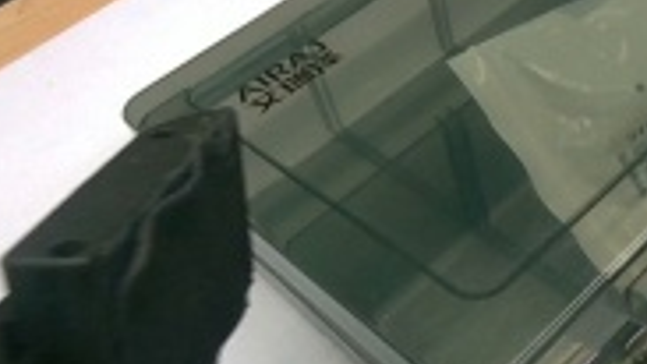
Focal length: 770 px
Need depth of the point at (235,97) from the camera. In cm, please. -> 21.2 centimeters
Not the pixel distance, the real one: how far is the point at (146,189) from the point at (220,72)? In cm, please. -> 12.3 centimeters
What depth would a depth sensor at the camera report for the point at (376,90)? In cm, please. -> 24.3 centimeters
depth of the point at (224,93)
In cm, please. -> 20.9 centimeters
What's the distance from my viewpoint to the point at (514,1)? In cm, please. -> 26.1 centimeters
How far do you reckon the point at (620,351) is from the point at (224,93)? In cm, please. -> 12.6 centimeters
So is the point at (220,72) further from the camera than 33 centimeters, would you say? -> No
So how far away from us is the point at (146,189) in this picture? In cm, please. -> 8.9 centimeters
